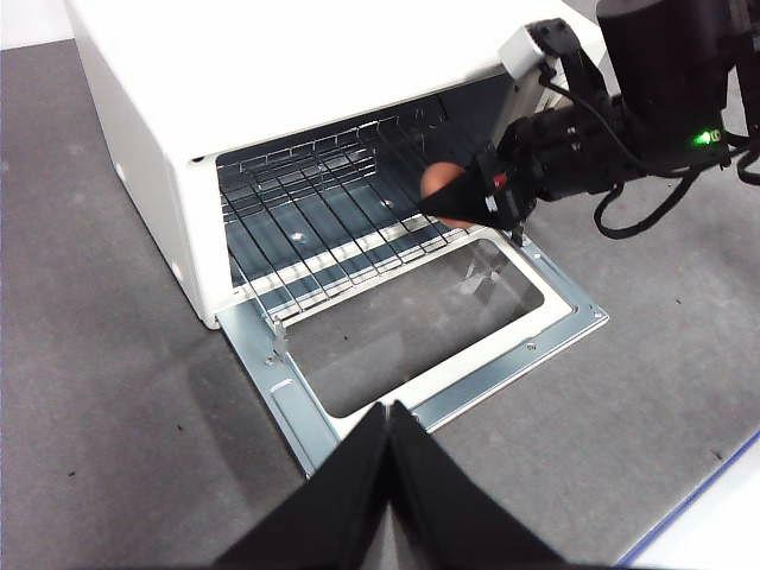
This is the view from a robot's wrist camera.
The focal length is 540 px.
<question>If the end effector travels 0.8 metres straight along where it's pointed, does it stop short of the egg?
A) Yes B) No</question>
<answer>B</answer>
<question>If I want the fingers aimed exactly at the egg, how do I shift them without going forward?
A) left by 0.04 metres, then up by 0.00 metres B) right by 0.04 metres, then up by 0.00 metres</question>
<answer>B</answer>
